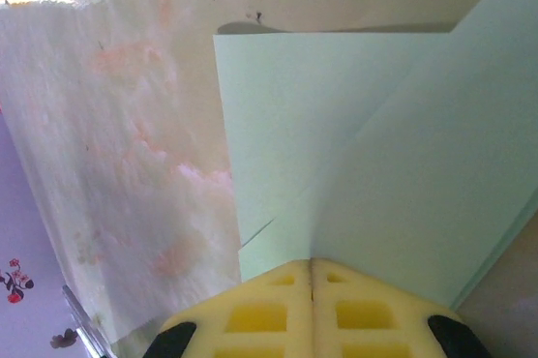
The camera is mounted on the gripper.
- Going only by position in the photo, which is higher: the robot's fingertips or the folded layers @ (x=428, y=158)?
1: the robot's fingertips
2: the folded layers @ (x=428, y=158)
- 2: the folded layers @ (x=428, y=158)
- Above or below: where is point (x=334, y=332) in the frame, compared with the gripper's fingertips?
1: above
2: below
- 2: below
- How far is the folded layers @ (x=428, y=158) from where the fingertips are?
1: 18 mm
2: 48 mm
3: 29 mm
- 2: 48 mm
